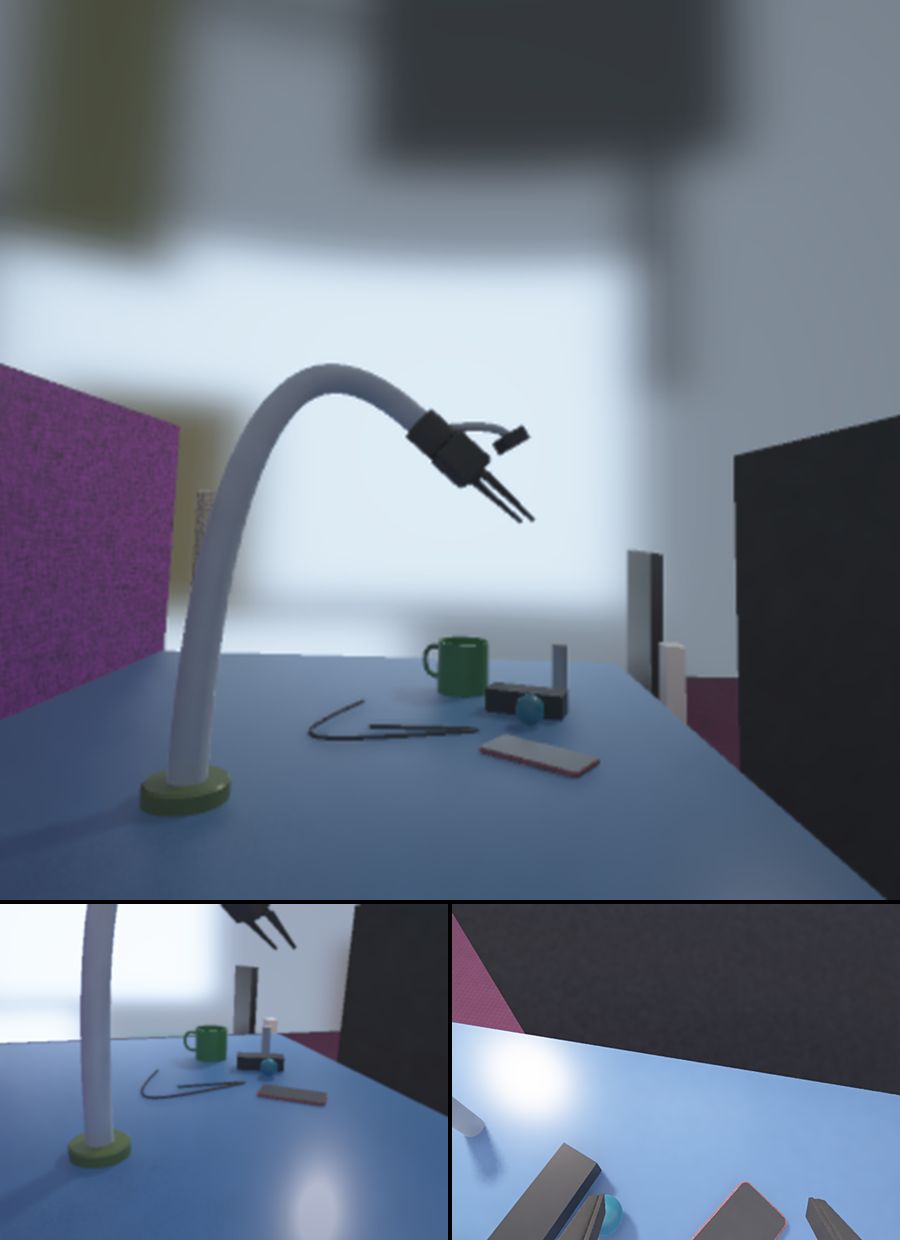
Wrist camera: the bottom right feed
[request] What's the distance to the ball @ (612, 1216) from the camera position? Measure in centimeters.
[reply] 33.2 cm
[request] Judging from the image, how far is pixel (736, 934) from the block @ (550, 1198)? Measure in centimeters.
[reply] 53.6 cm
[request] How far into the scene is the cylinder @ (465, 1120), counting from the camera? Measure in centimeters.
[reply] 38.2 cm
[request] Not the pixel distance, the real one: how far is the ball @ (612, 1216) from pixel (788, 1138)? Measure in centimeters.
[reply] 25.3 cm
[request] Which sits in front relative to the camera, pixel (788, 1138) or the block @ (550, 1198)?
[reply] the block @ (550, 1198)
